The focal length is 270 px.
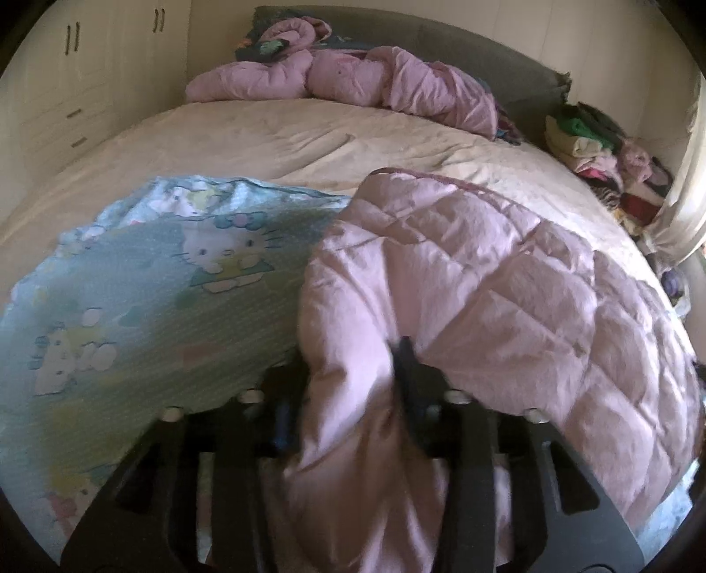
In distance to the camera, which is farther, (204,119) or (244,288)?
(204,119)

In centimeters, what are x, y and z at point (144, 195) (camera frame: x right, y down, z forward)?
(-29.9, -12.2, 29.0)

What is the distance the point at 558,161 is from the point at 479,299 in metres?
1.611

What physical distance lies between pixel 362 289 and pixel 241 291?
13.5 centimetres

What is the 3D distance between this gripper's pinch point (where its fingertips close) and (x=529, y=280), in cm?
10.7

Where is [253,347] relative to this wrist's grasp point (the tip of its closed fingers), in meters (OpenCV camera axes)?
(-0.070, 0.013, 0.049)

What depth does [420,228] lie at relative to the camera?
0.157 m

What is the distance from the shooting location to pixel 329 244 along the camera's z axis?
0.456ft

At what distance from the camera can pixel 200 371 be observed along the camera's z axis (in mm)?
159

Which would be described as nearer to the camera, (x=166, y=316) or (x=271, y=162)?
(x=166, y=316)

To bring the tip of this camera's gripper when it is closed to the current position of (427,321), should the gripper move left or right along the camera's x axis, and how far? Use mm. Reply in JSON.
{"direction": "right", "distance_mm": 34}

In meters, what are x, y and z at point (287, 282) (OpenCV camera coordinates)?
(-0.055, 0.001, 0.226)

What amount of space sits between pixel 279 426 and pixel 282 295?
15.4 centimetres

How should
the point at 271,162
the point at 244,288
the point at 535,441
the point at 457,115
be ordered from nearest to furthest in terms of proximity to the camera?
the point at 535,441, the point at 244,288, the point at 271,162, the point at 457,115

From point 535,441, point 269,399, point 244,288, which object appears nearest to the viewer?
point 535,441

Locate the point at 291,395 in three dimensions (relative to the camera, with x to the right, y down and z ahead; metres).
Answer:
(-0.019, 0.036, 0.078)

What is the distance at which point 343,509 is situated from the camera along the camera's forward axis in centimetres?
6.3

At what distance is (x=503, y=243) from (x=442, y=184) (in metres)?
0.070

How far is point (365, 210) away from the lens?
171mm

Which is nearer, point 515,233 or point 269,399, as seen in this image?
point 269,399

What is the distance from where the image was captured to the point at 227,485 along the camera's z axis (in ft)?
0.140

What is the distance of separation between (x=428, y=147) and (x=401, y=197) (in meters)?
0.539

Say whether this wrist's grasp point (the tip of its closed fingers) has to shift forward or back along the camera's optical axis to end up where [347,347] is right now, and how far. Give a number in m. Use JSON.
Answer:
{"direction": "back", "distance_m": 0.037}

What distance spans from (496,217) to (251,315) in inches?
7.76

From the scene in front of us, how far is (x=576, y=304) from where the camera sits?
11.5 centimetres

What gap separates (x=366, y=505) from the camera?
6.4 cm

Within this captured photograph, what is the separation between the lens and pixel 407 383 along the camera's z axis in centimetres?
8.5
